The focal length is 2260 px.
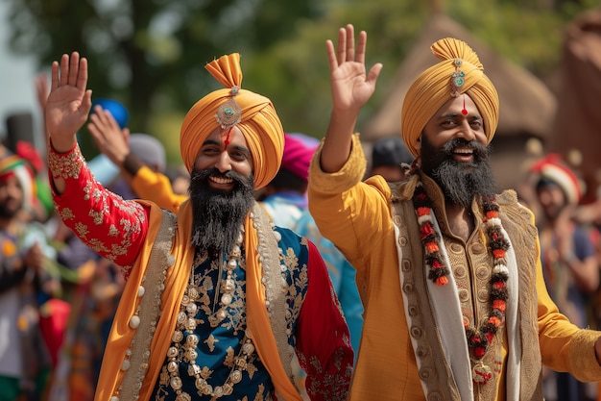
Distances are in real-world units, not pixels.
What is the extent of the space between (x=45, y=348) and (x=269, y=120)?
7.16 m

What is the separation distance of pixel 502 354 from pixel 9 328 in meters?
7.19

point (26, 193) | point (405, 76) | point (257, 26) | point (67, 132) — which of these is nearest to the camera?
point (67, 132)

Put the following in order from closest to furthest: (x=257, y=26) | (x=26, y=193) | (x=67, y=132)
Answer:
(x=67, y=132), (x=26, y=193), (x=257, y=26)

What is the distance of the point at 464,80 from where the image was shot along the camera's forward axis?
30.7 ft

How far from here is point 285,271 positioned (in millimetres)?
9352

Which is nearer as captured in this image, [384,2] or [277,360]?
[277,360]

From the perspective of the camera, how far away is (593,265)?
1703 centimetres

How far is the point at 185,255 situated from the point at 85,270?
27.1ft

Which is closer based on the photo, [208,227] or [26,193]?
[208,227]

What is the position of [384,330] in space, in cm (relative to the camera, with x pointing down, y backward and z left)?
(51, -887, -33)

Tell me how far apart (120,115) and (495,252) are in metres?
4.34

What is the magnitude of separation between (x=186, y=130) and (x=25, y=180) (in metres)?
6.79

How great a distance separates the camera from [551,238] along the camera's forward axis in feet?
56.2

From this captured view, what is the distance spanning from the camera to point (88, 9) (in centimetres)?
4912

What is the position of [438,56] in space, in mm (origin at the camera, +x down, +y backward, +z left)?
(-621, -9766, -594)

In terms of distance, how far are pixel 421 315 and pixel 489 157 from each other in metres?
1.02

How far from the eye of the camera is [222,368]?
29.6 feet

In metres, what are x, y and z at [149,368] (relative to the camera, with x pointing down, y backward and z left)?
(0.67, -9.00, 0.60)

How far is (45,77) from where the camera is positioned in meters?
12.1

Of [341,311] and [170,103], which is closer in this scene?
[341,311]

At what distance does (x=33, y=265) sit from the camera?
15.7 m

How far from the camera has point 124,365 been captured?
8922mm
